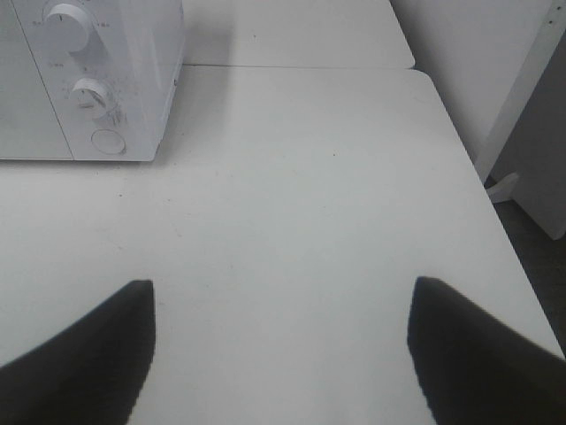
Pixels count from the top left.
I'd like to know the width of the round button near x=109, y=142. [millimeters] -> 35 mm
For the round button near x=109, y=142 and the microwave, which is farther from the camera? -> The round button
